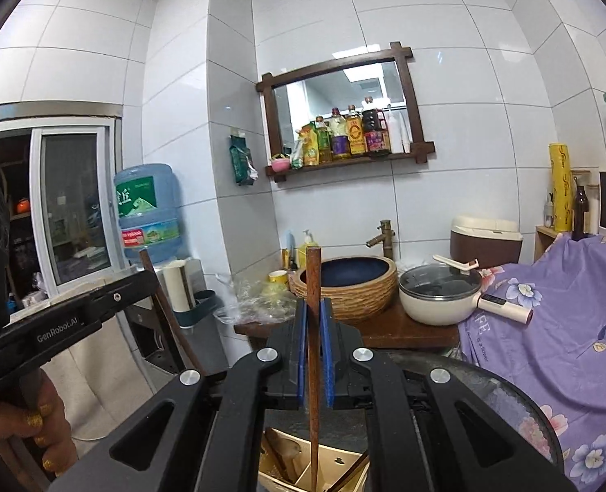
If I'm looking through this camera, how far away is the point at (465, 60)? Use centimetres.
Close to 72.3 centimetres.
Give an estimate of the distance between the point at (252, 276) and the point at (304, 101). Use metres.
Looks like 0.861 metres.
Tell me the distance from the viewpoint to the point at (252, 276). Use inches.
It's 42.1 inches away.
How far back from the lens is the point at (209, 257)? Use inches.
38.3 inches from the camera.
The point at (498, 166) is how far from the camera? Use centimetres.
That's 80.6 centimetres.
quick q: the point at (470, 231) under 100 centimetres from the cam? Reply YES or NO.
YES.
